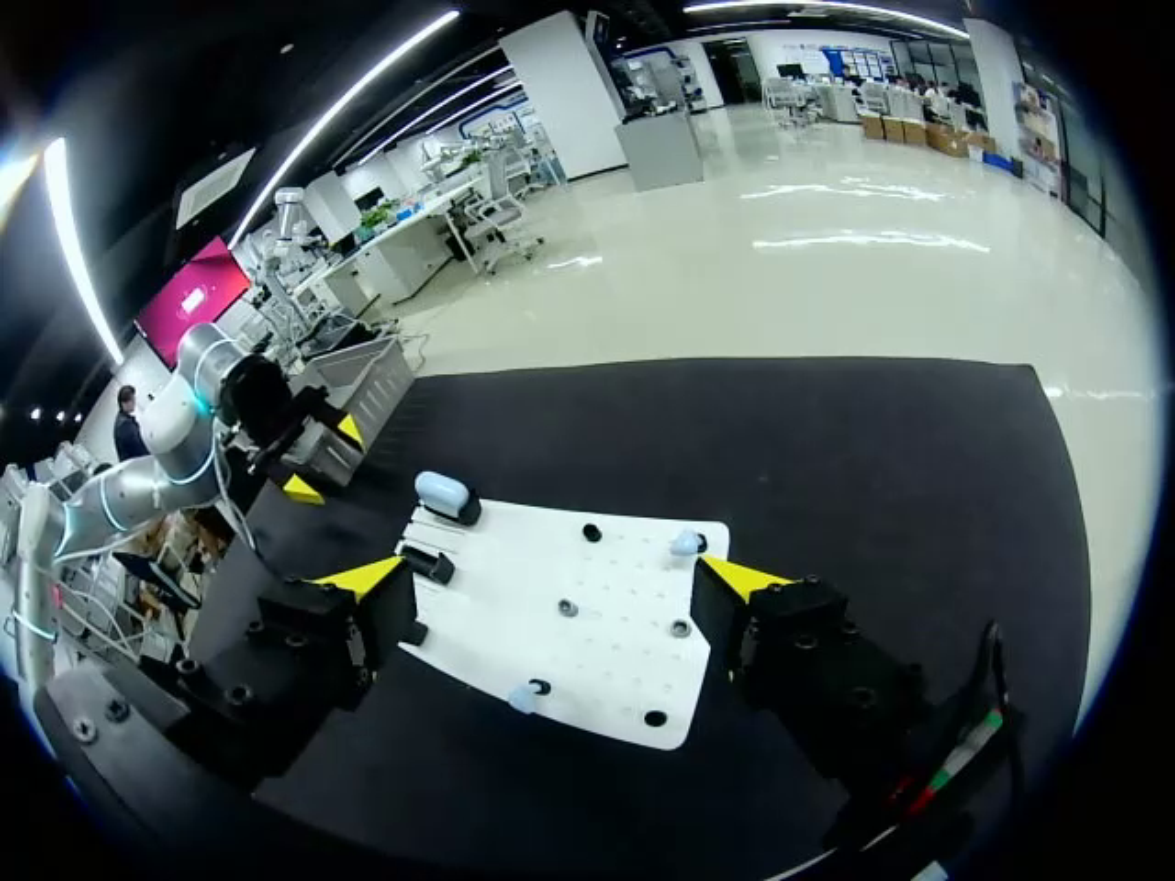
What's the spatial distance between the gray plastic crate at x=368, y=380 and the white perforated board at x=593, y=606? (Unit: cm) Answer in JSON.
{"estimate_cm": 43.0}
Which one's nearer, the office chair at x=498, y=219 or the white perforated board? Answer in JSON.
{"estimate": "white perforated board"}
